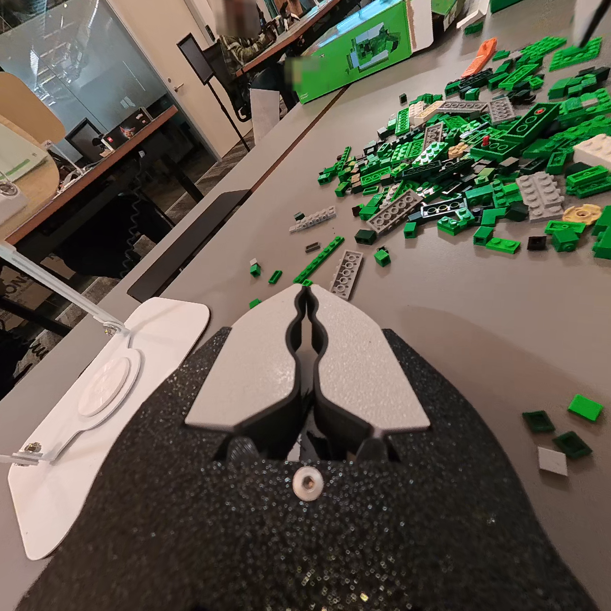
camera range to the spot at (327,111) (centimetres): 51
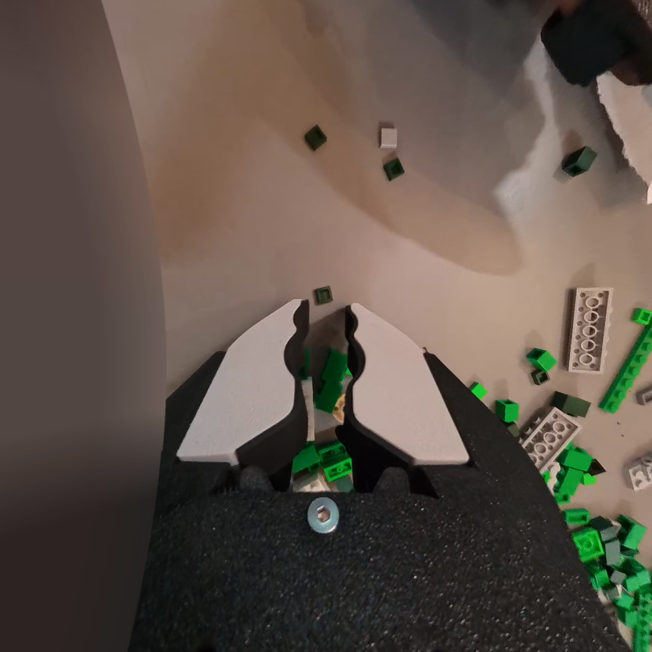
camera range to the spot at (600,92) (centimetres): 14
